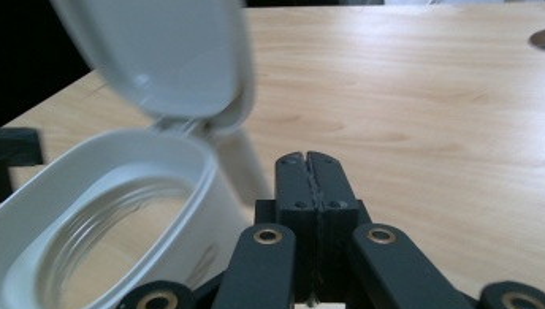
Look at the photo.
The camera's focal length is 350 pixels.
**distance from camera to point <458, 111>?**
25 cm from the camera.

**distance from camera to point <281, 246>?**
7 cm from the camera.

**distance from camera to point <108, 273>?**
22 cm from the camera.

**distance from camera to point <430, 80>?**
29 cm from the camera.

